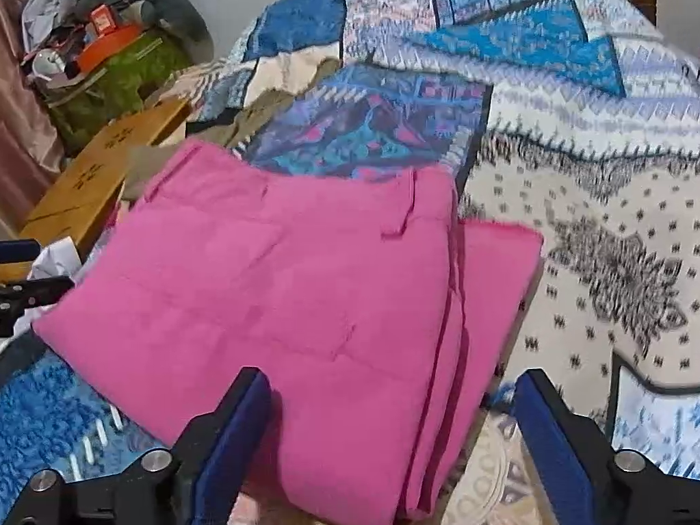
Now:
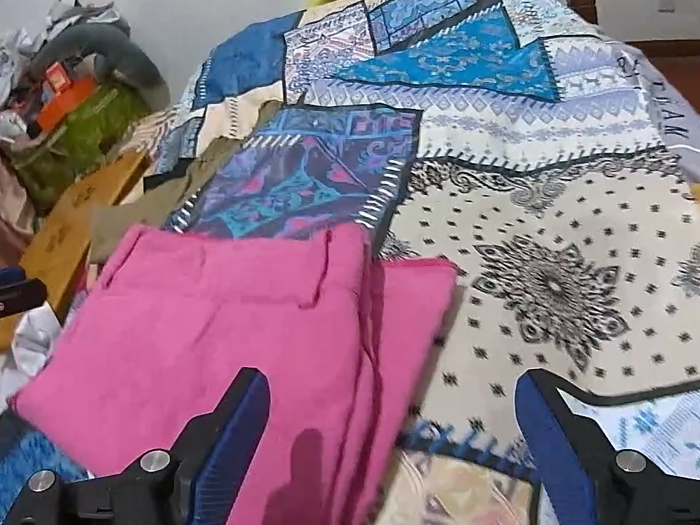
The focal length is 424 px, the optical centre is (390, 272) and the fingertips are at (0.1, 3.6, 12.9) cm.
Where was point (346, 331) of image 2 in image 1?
[437, 279]
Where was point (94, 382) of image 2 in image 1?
[126, 305]
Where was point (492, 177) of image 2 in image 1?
[558, 158]
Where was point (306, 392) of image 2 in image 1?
[383, 336]
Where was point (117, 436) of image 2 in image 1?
[150, 365]
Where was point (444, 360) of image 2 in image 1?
[526, 324]
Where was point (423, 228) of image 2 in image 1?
[496, 195]
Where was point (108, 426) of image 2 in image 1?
[140, 353]
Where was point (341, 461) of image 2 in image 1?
[425, 416]
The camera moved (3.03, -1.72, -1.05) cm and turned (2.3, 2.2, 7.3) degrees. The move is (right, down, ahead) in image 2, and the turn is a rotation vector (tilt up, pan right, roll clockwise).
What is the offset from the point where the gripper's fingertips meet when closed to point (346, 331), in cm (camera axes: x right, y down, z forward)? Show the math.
In image 1: (437, 279)
Lens distortion: small
Without the rotation = (437, 279) rotated by (-2.3, -2.2, -7.3) degrees = (422, 291)
Shift in x = 422 - 346 = 76 px
Pixels from centre = 422 - 390 = 32 px
Depth = (focal length * move right - pixels from centre * move ahead) / shift = (424 * 3.03 - 32 * (-1.05)) / 76 = (1284.72 - (-33.6)) / 76 = 1318.32 / 76 = 17.3 cm
Right of the camera = (x - centre x) * depth / focal length = (346 - 390) * 17.3 / 424 = -1.8 cm
Down from the camera = (y - centre y) * depth / focal length = (331 - 272) * 17.3 / 424 = 2.4 cm
Offset = (right, down, depth) - fingertips = (-1.8, 2.4, 17.3) - (0.1, 3.6, 12.9) = (-1.9, -1.2, 4.4) cm
Would the fingertips close on that exact spot? no
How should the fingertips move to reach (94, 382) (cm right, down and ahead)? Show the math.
In image 1: (126, 305)
Lens distortion: too large to triangulate
Depth: about 17.5 cm
Right of the camera: about -15.4 cm
Down from the camera: about 5.8 cm
Offset = (right, down, depth) - fingertips = (-15.4, 5.8, 17.5) - (0.1, 3.6, 12.9) = (-15.5, 2.2, 4.6) cm
Would the fingertips close on that exact spot? no
